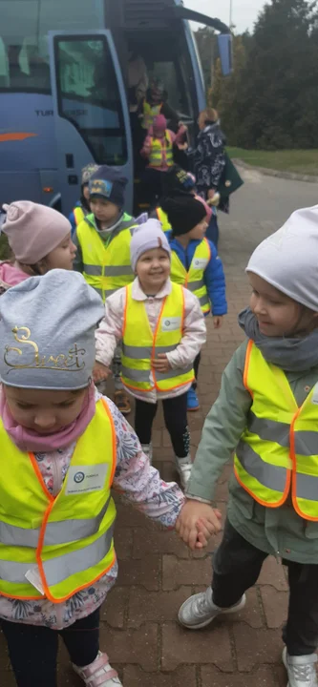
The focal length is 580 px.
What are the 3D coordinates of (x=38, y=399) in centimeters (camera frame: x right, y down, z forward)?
(-30, 14, 142)

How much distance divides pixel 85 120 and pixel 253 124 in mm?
29479

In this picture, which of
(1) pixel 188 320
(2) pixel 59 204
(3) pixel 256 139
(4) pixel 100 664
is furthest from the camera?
(3) pixel 256 139

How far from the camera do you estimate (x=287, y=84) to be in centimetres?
3294

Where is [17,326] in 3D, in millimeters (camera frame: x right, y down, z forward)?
(-336, -40, 1369)

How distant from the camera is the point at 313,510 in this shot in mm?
1710

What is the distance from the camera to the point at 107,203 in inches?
147

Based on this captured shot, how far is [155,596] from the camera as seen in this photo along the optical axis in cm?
246

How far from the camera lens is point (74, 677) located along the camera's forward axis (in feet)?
6.93

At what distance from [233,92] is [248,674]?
37.0 meters

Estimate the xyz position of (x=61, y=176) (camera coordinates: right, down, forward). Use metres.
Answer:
(-1.24, -2.13, 7.32)

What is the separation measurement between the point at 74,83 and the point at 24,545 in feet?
21.7

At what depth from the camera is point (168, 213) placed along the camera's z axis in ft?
11.8

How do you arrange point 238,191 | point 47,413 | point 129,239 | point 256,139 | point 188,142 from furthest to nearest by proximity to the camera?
1. point 256,139
2. point 238,191
3. point 188,142
4. point 129,239
5. point 47,413

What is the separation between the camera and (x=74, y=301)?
1.41m

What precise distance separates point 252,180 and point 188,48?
12419mm

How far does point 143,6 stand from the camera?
730 centimetres

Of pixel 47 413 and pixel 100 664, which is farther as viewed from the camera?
pixel 100 664

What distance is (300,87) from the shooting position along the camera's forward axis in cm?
3294

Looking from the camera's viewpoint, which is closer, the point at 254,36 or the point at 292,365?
the point at 292,365

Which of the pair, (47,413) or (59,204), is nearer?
(47,413)

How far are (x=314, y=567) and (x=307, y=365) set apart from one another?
2.30 feet

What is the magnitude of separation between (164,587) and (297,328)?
1.45 meters
